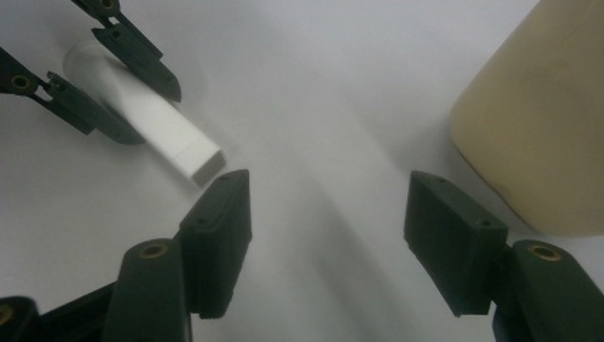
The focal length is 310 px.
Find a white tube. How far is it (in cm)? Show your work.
Location: (94, 70)
Edges: (132, 124), (158, 94)
Size in pixels = √((158 - 132)² + (124 - 94)²) = 40 px
Real size ≈ 1.8 cm
Distance = focal length · real size / size in pixels = 310 · 1.8 / 40 = 13.9 cm
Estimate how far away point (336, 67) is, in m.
0.183
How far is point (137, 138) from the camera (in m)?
0.147
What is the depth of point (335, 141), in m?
0.164
